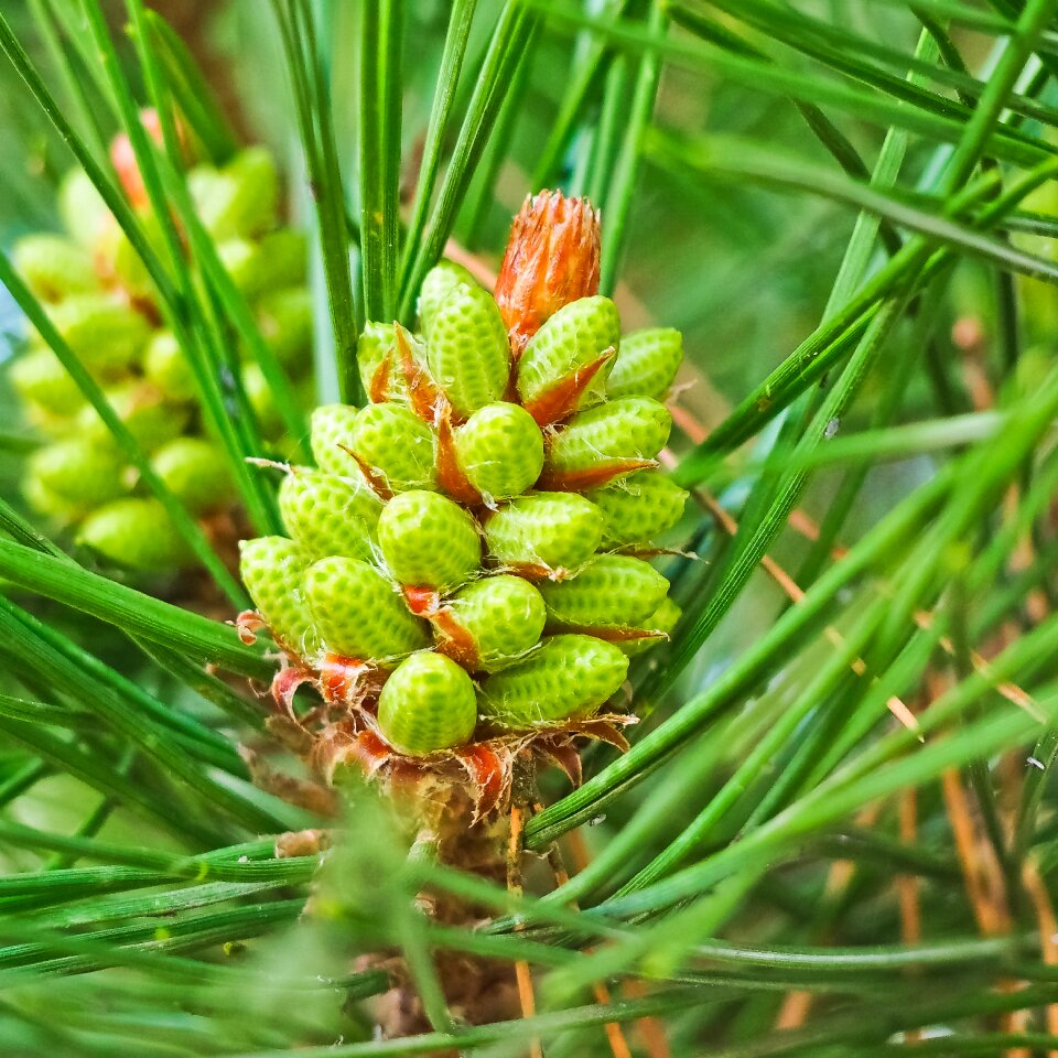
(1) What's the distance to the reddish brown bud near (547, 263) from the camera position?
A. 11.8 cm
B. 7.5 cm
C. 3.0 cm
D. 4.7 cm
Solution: A. 11.8 cm
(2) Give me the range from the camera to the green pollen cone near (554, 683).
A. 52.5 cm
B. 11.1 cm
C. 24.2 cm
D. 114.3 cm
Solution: B. 11.1 cm
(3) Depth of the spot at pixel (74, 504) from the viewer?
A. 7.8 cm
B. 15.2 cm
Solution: B. 15.2 cm
